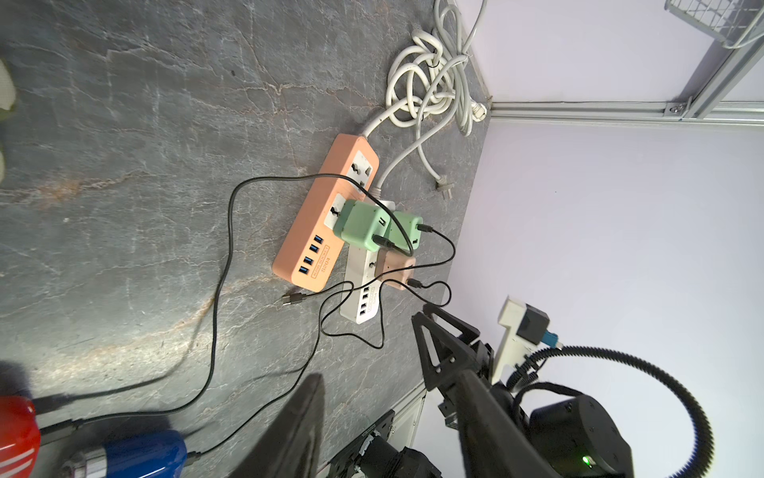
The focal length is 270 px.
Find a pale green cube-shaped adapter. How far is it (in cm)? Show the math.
Position in the image: (364, 220)
Endpoints: (339, 215), (384, 233)
Apparent size = √((384 − 339)² + (233 − 215)²) = 48 px
Real size ≈ 5.1 cm
Depth = focal length × real size / apparent size = 270 × 5.1 / 48 = 28.7 cm
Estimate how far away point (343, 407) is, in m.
0.443
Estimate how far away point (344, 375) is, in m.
0.423
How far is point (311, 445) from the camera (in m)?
0.083
